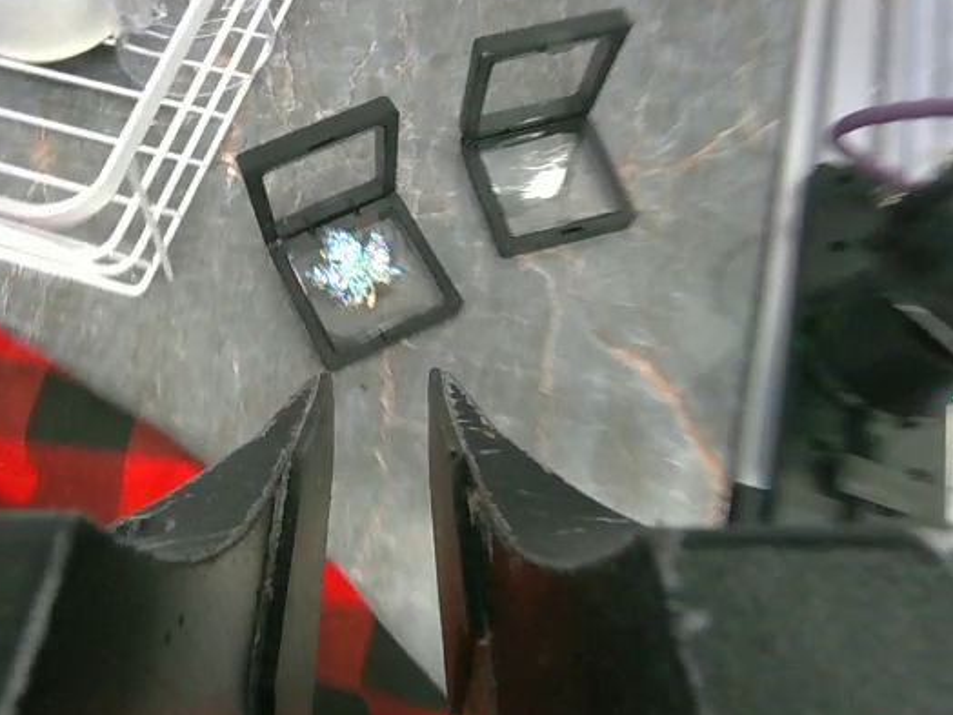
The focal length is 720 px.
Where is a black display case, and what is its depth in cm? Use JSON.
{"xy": [537, 159], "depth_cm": 36.8}
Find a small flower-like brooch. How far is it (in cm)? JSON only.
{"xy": [351, 271], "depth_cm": 33.3}
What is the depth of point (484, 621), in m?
0.07
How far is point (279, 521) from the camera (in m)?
0.08
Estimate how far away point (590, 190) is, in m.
0.36
